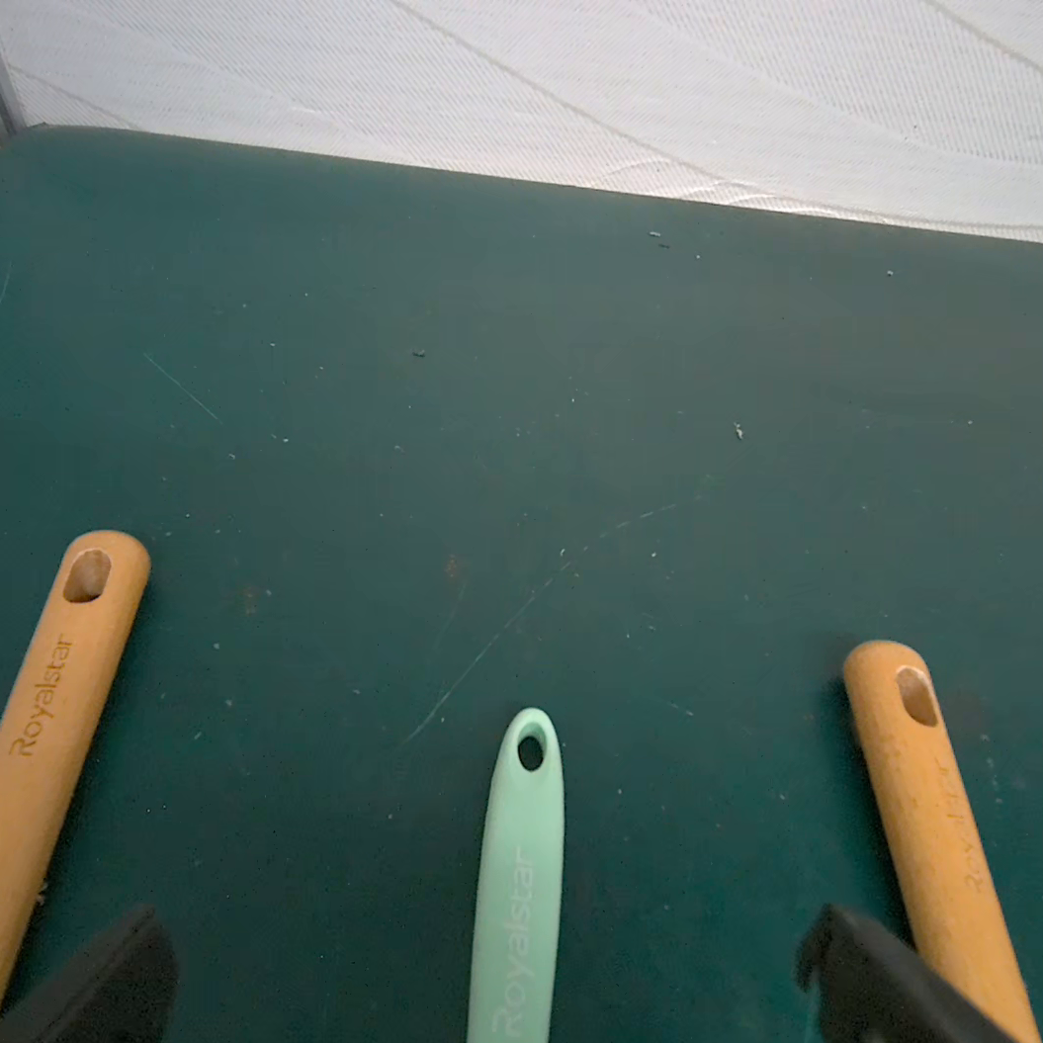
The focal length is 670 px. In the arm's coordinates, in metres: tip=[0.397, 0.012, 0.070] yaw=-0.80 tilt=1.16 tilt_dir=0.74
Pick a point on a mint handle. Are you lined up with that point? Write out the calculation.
Mint handle: pixel (511, 822)
Spot straight below the gripper: (472, 1013)
Error right in the image ≈ 0.008 m
Error up in the image ≈ 0.035 m
Image right, in the arm's axes = (cos(yaw), sin(yaw)) = (cos(-0.80), sin(-0.80)) = (0.697, -0.717)
Image up, in the arm's axes = (-sin(yaw), cos(yaw)) = (0.717, 0.697)
Move = error right × image right + error up × image up = 0.008 × (0.697, -0.717) + 0.035 × (0.717, 0.697) = (0.031, 0.019) m
New position = tip + move = (0.397, 0.012) + (0.031, 0.019) = (0.428, 0.031) m
Distance to move = √(0.031² + 0.019²) = 0.036 m
Lined up (within 0.02 m)? 0.036 ≥ 0.02, so no
